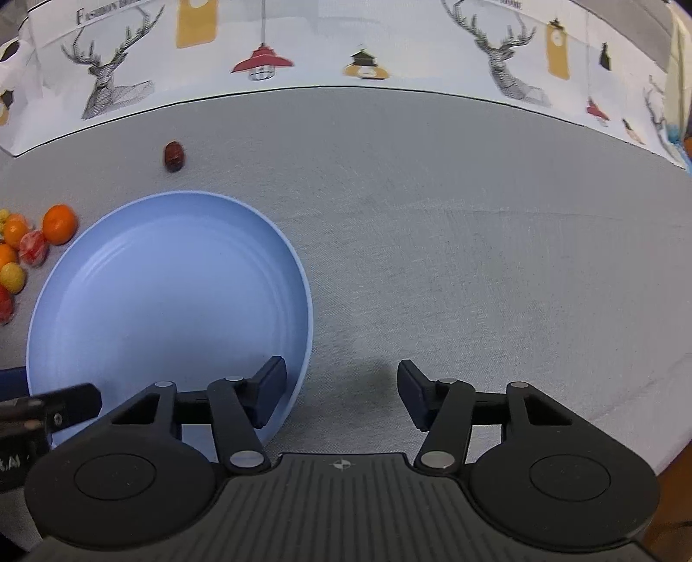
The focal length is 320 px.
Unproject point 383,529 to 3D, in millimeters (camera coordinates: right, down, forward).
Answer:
(6, 37, 39)

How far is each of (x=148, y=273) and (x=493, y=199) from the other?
29.1 centimetres

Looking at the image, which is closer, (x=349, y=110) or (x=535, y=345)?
(x=535, y=345)

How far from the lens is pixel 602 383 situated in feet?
0.602

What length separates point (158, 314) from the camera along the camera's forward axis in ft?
0.609

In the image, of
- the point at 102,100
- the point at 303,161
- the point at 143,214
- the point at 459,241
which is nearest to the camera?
the point at 143,214

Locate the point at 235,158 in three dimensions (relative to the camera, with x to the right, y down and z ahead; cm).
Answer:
(-9.7, -12.0, 26.6)

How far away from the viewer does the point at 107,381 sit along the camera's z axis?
15.9cm

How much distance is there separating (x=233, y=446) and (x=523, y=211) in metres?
0.300

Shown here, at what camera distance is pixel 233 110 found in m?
0.306

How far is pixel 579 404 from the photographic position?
175mm

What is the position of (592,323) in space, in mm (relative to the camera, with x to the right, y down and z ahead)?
(208, 28, 210)

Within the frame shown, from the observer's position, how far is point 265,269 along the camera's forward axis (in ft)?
0.658

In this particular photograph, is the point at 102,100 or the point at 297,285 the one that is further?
the point at 102,100

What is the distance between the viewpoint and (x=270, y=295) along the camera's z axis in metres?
0.195

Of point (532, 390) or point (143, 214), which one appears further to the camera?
point (143, 214)

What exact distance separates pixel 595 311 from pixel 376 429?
0.213 meters

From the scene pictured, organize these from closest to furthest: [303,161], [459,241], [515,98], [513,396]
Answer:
[513,396], [459,241], [303,161], [515,98]

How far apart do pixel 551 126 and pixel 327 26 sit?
1.184 feet

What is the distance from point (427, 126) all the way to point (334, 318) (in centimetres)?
24.6

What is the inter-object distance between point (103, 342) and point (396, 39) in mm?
505

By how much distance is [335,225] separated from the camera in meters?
0.235

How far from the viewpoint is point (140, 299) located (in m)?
0.189
